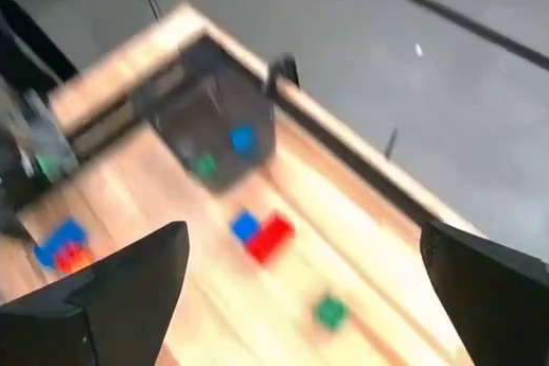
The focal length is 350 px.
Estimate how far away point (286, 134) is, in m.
0.516
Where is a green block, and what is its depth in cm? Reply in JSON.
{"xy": [331, 312], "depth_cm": 37.8}
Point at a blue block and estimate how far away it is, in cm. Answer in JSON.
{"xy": [244, 143], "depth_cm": 47.8}
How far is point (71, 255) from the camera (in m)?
0.455
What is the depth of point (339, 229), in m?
0.439
